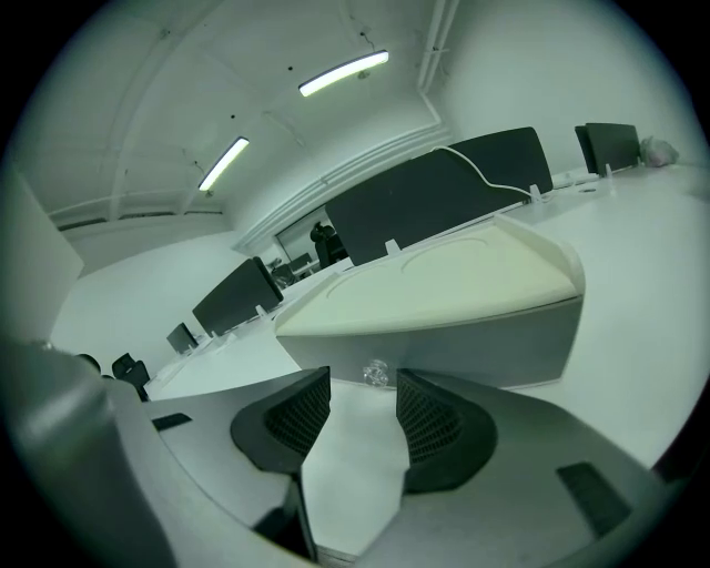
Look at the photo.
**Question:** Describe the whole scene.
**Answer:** A wide fisheye view shows a gripper with dark, textured fingertips over a white desk in an office-like room. In front of it is a pale piece with a grey front and a small clear knob. Dark panels stand along the desks behind, and two bright strip lights hang from the ceiling.

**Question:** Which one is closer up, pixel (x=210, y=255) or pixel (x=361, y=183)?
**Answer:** Pixel (x=361, y=183) is closer to the camera.

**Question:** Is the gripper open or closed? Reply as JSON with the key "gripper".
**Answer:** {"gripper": "open"}

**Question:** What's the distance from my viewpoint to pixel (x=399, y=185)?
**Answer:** Roughly 0.44 m.

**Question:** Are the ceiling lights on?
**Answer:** Yes, they're on.

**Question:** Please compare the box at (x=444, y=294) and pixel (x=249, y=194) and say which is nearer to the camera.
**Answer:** The box at (x=444, y=294) is nearer the lens.

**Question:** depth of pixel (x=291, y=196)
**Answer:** 2.87 m or so.

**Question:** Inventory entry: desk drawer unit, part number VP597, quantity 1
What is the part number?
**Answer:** VP597

